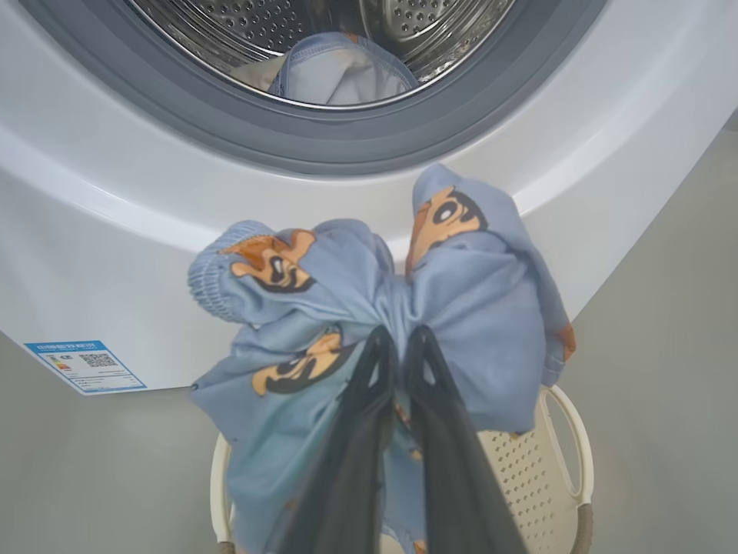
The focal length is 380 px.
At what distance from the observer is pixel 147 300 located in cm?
31.6

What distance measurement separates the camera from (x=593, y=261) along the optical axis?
13.98 inches

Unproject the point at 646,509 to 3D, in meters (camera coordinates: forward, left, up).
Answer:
(0.365, -0.294, -0.249)

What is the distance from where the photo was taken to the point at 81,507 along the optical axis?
381mm

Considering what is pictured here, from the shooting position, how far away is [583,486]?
0.930 ft

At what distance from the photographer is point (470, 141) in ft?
0.829

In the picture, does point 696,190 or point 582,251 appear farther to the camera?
point 696,190

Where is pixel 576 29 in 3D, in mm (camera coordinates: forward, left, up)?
(199, -119, 144)

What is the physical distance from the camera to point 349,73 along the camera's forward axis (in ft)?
0.884

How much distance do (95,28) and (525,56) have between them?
230 millimetres

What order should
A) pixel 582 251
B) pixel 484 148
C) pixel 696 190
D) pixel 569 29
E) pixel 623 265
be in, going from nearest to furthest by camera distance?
pixel 569 29 → pixel 484 148 → pixel 582 251 → pixel 623 265 → pixel 696 190

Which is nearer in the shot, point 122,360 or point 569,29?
point 569,29

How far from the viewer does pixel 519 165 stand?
269 mm

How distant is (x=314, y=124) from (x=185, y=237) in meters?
0.120

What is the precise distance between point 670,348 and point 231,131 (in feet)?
1.992

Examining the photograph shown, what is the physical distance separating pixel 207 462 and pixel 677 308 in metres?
0.680

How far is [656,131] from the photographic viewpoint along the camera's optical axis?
0.789 feet

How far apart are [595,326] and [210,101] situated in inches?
21.34

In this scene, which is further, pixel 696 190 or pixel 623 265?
pixel 696 190

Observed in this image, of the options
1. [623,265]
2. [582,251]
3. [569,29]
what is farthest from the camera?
[623,265]

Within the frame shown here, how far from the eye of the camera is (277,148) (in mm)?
248

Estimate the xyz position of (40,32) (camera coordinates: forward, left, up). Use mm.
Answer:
(180, 153, 114)

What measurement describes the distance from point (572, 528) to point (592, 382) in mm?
228
